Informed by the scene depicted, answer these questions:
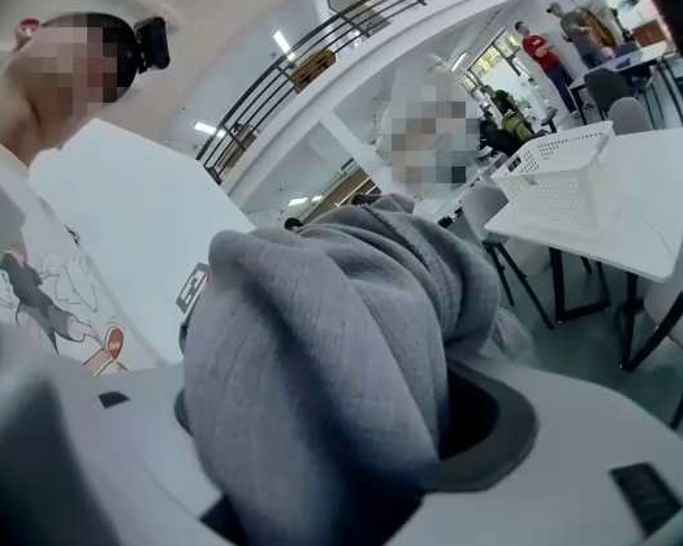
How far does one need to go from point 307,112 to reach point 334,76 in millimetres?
646

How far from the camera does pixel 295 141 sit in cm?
239.2

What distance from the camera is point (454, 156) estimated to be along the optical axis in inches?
93.20

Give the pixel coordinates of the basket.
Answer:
(569,174)

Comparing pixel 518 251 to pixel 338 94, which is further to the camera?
pixel 338 94

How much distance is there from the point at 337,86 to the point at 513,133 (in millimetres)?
2343

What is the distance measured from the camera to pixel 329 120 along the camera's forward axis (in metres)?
2.229

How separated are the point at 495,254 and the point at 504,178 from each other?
1.756 ft

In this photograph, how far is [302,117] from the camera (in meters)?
2.235

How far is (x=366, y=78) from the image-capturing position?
1.924 m

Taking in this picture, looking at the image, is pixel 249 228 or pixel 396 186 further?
pixel 396 186

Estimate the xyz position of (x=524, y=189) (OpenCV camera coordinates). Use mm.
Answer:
(547, -235, 415)

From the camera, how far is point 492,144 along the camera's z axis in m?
1.330

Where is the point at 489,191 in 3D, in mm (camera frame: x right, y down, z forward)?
(934, -491, 979)

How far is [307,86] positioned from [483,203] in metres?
2.730

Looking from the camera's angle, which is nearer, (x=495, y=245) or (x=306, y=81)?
(x=495, y=245)

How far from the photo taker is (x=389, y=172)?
2443 mm

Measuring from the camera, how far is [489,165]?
2225 mm
